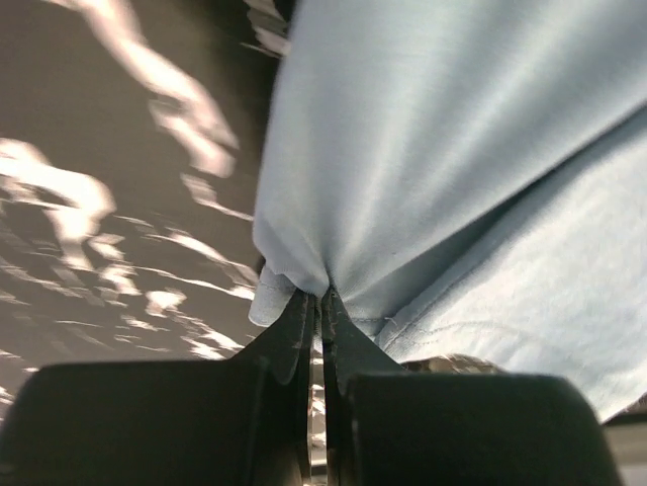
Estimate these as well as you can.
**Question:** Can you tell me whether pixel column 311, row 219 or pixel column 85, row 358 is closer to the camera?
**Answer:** pixel column 311, row 219

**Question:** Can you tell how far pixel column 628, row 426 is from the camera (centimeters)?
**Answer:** 28.9

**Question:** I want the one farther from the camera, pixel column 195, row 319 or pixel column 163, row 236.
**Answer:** pixel column 195, row 319

